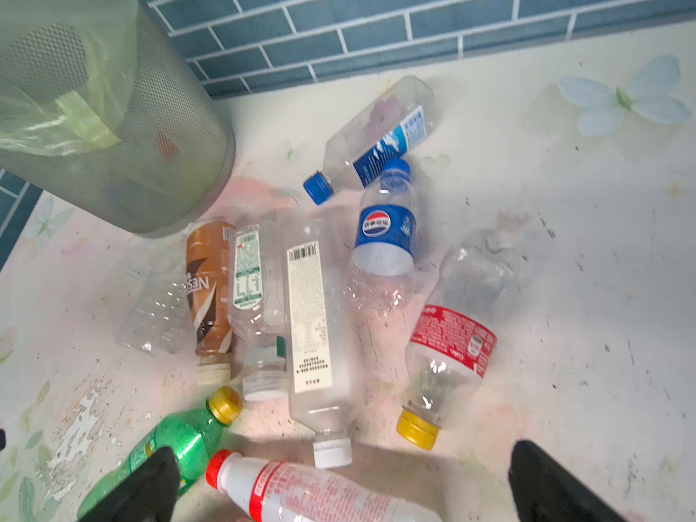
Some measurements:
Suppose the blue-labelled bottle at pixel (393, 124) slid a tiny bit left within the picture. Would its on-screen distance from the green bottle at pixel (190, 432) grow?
no
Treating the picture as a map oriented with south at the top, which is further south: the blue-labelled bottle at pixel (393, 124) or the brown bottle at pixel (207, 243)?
the blue-labelled bottle
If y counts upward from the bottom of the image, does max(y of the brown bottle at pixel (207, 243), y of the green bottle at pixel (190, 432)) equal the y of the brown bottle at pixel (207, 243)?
yes
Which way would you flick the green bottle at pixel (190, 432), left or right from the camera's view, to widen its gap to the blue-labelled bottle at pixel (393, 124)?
left
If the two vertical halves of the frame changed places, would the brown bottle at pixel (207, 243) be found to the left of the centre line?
no
